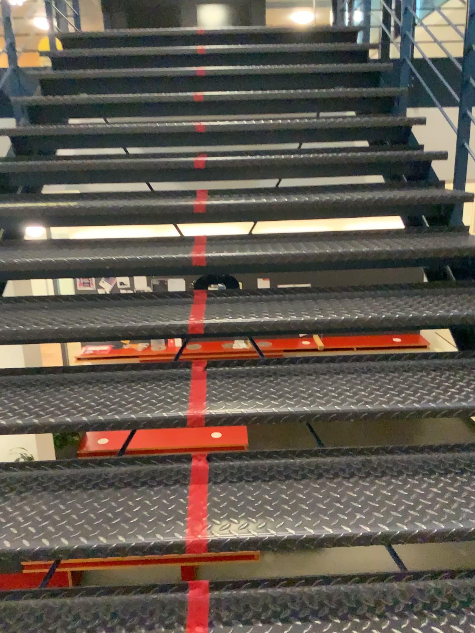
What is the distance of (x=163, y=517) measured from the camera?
4.17 feet

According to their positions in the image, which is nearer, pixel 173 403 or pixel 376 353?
pixel 173 403

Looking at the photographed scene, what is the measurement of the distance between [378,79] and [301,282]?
1.68 m

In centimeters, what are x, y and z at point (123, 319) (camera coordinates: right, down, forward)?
(-38, 3, 175)

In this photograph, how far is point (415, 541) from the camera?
1252 mm

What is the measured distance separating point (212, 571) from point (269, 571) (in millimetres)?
138

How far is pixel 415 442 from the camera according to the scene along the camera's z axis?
150cm

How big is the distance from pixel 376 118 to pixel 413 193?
73 cm

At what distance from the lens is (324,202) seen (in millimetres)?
2299

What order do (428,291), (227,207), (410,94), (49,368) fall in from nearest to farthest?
1. (49,368)
2. (428,291)
3. (227,207)
4. (410,94)

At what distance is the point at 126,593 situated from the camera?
124 cm

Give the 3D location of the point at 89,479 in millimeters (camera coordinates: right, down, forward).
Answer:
(-403, 466, 1436)

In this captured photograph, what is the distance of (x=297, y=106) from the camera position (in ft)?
9.34

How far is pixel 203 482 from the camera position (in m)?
1.39

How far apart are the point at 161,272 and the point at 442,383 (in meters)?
1.08

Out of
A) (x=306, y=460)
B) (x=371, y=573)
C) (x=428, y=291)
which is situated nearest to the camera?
(x=371, y=573)

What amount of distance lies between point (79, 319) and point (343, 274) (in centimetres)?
101

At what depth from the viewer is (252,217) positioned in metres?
2.31

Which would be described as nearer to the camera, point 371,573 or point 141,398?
point 371,573

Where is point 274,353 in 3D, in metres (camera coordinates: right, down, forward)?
(0.13, 0.15, 1.75)

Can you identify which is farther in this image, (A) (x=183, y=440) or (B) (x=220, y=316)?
(B) (x=220, y=316)

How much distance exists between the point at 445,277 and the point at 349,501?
109 cm

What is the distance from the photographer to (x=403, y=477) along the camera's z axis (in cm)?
141
